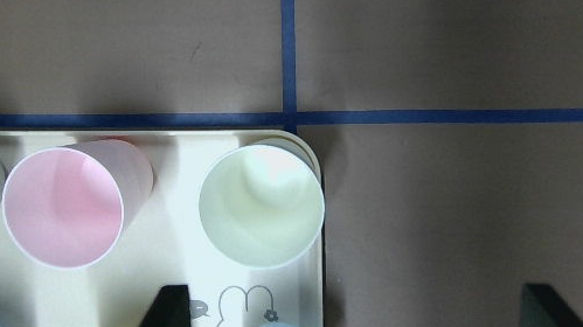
The axial distance from the jaws to the pale green cup located at (259, 207) is twenty-four centimetres.
The lateral correction needed for the pale green cup located at (259, 207) is to the left.
